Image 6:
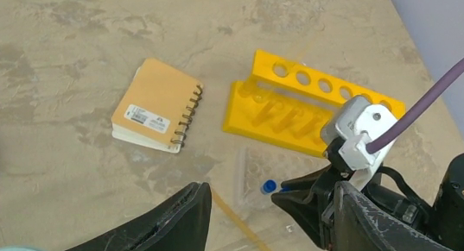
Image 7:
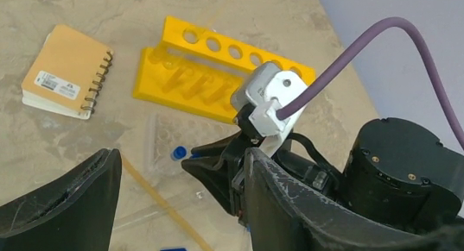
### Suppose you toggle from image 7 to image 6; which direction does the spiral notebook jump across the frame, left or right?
right

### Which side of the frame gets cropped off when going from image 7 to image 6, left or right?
right

